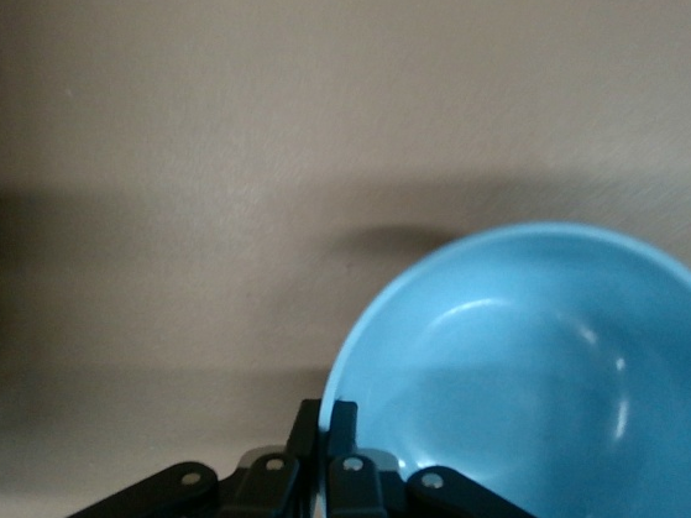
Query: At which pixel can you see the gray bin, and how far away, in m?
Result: no gray bin visible
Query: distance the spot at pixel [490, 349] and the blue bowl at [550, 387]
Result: 0.027 m
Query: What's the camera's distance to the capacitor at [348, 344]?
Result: not in this picture
